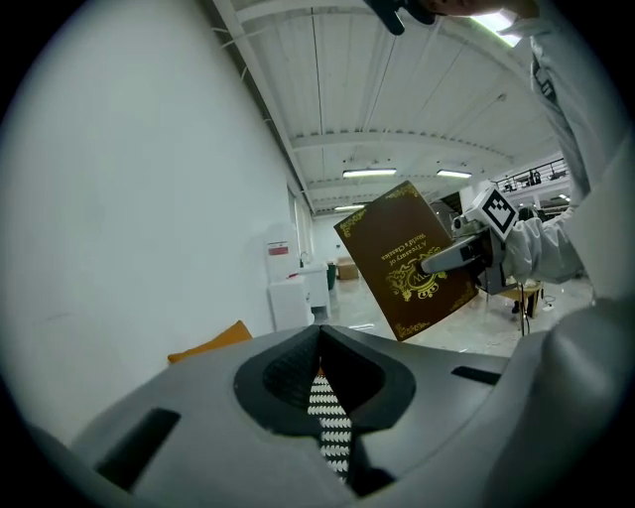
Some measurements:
(1) Could you check which is nearer to the camera, pixel (317,239) or pixel (216,262)?
Solution: Pretty sure it's pixel (216,262).
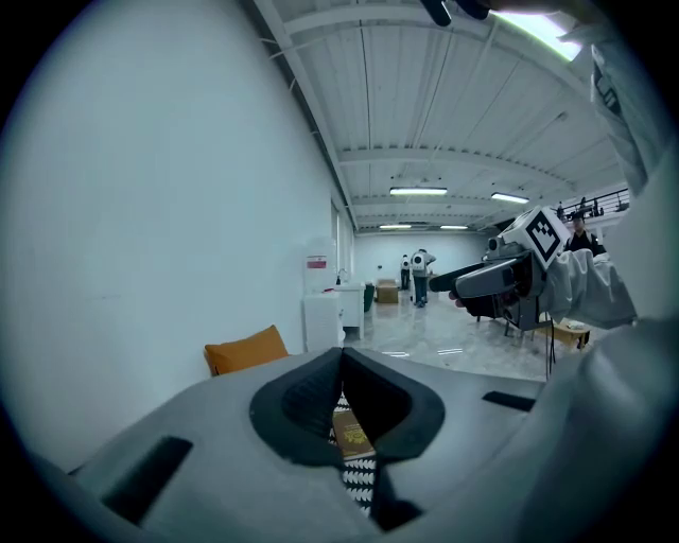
(2) Could you check which is nearer to the camera, pixel (261,199) or pixel (194,263)?
Solution: Pretty sure it's pixel (194,263).
